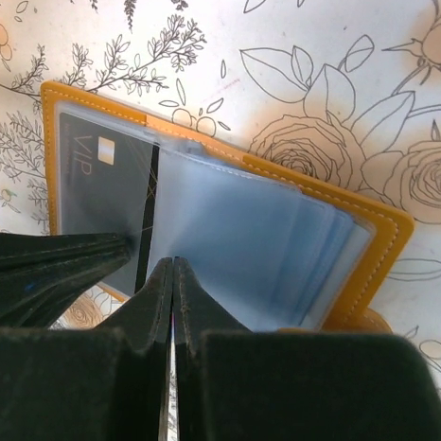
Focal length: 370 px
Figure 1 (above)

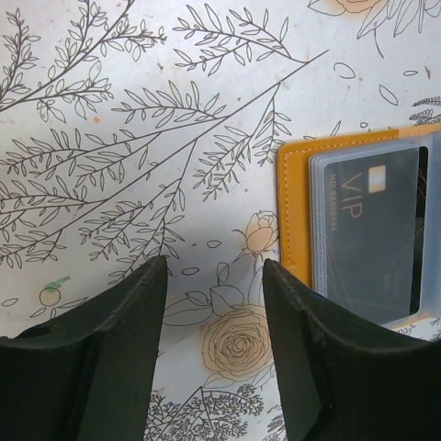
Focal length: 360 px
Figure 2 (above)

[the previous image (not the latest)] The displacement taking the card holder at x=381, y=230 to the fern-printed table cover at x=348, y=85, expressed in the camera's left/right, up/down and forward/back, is 16 mm left, 44 mm up and 11 mm back.
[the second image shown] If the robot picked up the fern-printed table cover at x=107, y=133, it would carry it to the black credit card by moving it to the right in the frame.
